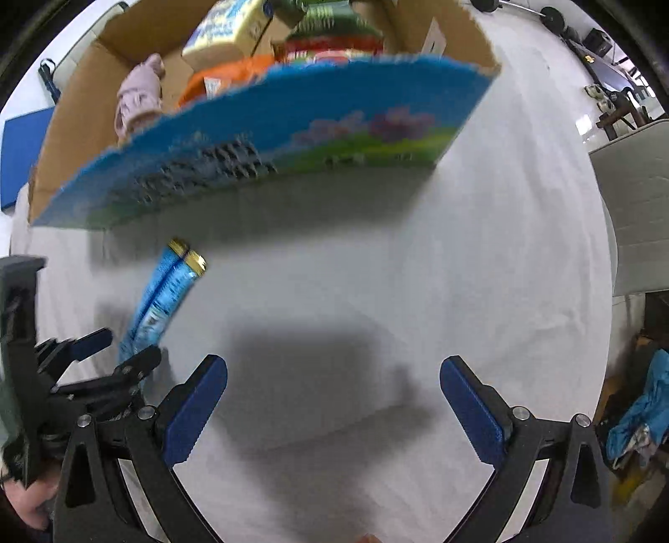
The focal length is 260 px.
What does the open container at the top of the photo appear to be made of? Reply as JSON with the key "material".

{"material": "cardboard"}

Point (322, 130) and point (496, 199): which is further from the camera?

point (496, 199)

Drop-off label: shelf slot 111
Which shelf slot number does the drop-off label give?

The label gives shelf slot 111.

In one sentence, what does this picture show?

A robot gripper is held over a table covered in white cloth, with an open box of assorted items at the top and a pair of slim shiny packets lying to the left.

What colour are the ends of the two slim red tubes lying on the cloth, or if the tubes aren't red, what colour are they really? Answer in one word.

Blue

